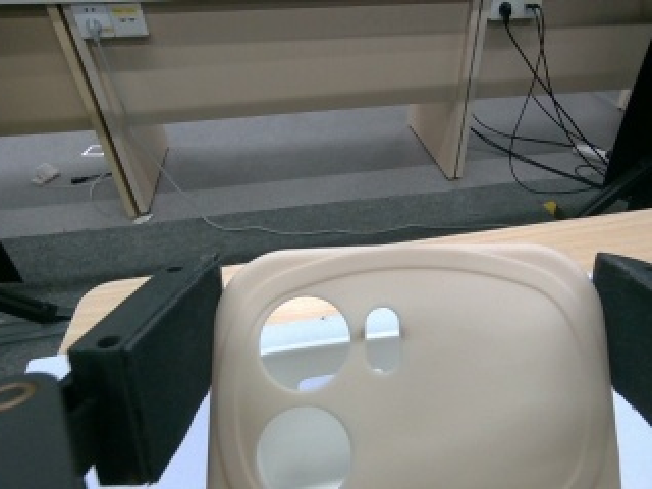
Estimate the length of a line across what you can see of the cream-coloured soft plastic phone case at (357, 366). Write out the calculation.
Real size: about 7.7 cm
Edges: (214, 366), (606, 366)
Apparent size = 606 - 214 = 392 px
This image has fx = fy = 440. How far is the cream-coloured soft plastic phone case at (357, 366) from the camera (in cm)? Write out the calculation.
Distance = focal length * real size / apparent size = 440 * 7.7 / 392 = 8.6 cm
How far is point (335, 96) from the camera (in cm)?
153.7
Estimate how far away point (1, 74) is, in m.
1.267
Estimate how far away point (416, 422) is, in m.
0.086
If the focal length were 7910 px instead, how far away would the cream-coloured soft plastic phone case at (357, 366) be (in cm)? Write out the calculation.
Distance = focal length * real size / apparent size = 7910 * 7.7 / 392 = 155.4 cm
